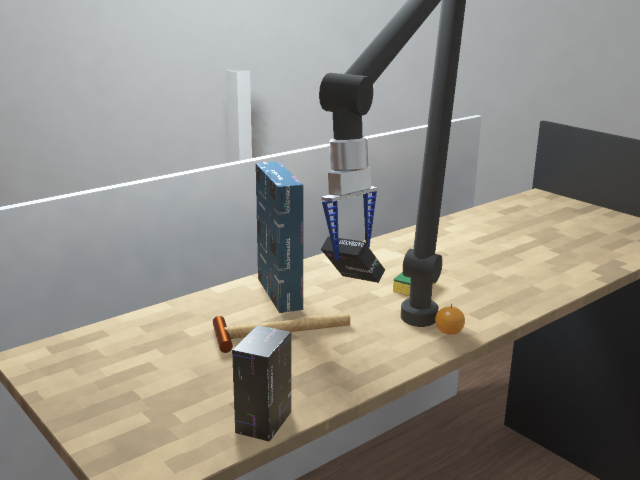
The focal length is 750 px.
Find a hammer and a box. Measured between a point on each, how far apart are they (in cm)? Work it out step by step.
Hammer: at (290, 325), depth ≈ 153.2 cm
Box: at (354, 260), depth ≈ 120.8 cm
Difference in the image plane ≈ 18.3 cm
Depth difference = 153.2 − 120.8 = 32.4 cm
Straight-line distance = √(difference in the image plane² + depth difference²) = √(18.3² + 32.4²) = 37.2 cm
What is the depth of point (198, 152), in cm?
458.8
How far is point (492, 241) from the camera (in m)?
2.042
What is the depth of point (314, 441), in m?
2.557
